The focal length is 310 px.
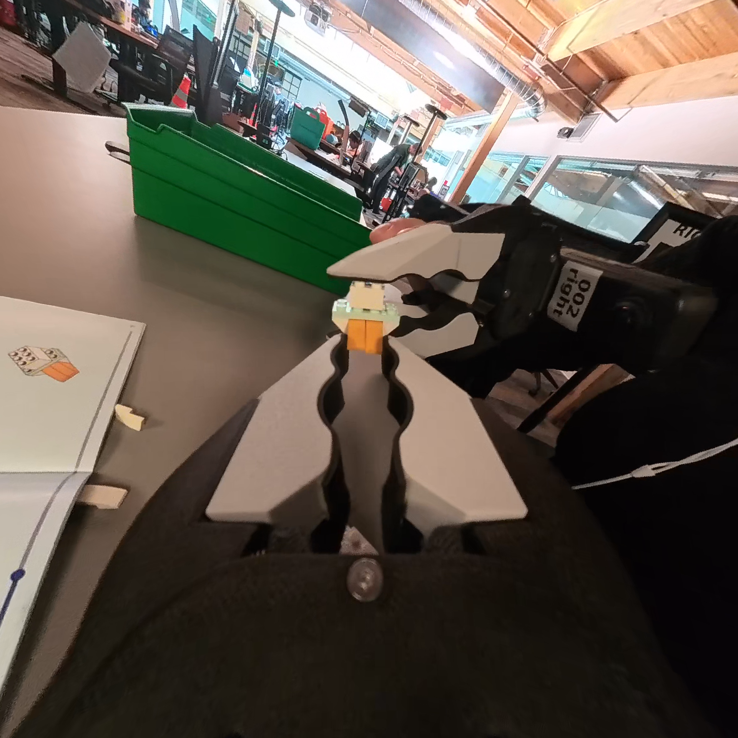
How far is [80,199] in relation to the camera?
32.7 centimetres

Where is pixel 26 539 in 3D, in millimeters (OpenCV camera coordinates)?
(-119, 60, 108)

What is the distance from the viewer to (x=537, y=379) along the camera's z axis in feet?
9.32

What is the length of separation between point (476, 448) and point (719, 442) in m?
0.21

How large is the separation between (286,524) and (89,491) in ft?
0.43

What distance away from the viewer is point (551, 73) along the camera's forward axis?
15.228 feet

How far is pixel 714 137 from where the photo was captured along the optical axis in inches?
128.82

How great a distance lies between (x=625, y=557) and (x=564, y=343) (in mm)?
198

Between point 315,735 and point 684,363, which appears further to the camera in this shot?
point 684,363

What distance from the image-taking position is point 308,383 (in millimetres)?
101

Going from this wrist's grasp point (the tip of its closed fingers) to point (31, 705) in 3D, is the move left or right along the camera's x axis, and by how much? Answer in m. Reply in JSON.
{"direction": "left", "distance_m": 0.102}

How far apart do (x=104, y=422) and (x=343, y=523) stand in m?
0.14

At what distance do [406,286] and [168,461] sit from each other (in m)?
0.49

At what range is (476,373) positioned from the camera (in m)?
0.37

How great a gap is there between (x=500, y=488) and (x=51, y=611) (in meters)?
0.16

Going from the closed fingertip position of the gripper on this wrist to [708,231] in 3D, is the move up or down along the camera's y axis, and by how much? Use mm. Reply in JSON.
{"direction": "up", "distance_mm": 109}

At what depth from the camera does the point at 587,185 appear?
4856mm

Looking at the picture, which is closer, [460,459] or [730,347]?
[460,459]

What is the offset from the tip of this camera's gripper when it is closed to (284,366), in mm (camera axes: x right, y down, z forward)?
(-74, 13, 118)

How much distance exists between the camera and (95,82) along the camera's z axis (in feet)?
9.37

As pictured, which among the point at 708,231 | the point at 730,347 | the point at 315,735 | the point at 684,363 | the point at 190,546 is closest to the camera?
the point at 315,735

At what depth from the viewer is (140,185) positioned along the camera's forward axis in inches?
13.09

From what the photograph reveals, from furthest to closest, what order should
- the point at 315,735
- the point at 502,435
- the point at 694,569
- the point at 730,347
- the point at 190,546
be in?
the point at 730,347
the point at 694,569
the point at 502,435
the point at 190,546
the point at 315,735

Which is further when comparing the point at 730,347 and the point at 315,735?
the point at 730,347

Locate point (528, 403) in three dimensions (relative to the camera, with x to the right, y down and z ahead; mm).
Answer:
(1295, 279, 2510)

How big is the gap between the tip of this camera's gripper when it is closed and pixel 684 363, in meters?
0.25

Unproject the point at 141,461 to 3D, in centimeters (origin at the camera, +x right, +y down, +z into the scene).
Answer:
(-11.8, 4.8, 16.1)
